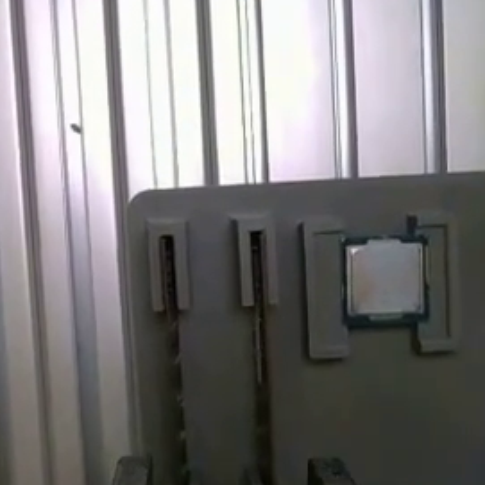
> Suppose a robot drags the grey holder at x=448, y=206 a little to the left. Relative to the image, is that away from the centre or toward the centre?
Toward the centre.
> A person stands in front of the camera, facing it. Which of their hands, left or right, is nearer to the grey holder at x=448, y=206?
Left.
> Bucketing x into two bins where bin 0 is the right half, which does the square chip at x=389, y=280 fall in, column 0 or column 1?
Column 0.
